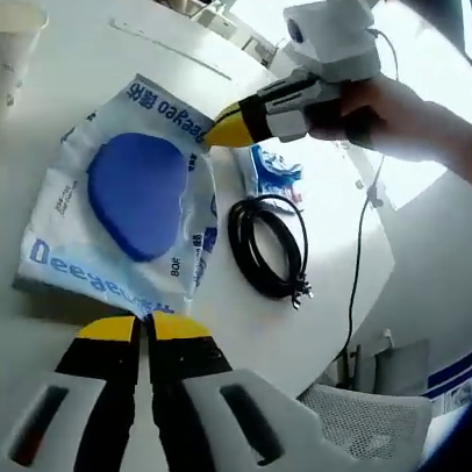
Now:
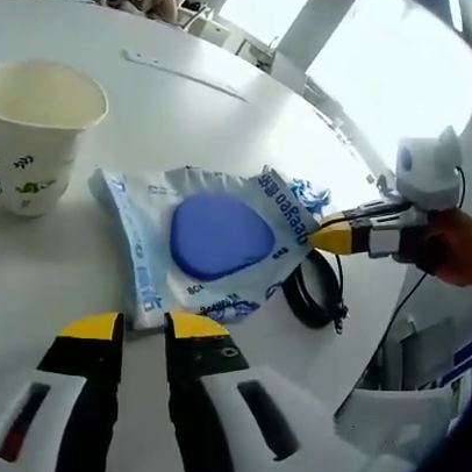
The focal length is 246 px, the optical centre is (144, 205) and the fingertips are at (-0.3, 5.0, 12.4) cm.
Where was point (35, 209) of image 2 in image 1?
out of view
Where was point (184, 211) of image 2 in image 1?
[113, 144]
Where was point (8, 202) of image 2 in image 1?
out of view
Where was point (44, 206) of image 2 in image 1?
out of view
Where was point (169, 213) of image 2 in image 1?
[98, 142]
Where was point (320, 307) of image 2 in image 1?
[277, 277]
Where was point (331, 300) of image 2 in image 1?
[291, 272]
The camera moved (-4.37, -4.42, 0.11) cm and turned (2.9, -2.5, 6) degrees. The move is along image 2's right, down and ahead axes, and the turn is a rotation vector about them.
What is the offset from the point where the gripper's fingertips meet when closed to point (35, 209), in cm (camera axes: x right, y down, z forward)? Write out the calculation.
Same point in image 1: out of view, so can't triangulate
Estimated depth ≈ 14.2 cm
Right of the camera ≈ -6.8 cm
Down from the camera ≈ 0.2 cm
Offset = (right, down, depth) - fingertips = (-6.8, 0.2, 14.2) - (-0.3, 5.0, 12.4) = (-6.5, -4.8, 1.8) cm
Would the fingertips close on that exact spot? no
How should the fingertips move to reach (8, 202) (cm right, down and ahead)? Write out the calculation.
Same point in image 1: out of view, so can't triangulate
Estimated depth ≈ 13.3 cm
Right of the camera ≈ -8.2 cm
Down from the camera ≈ -0.2 cm
Offset = (right, down, depth) - fingertips = (-8.2, -0.2, 13.3) - (-0.3, 5.0, 12.4) = (-7.9, -5.2, 0.9) cm
Would the fingertips close on that exact spot? no
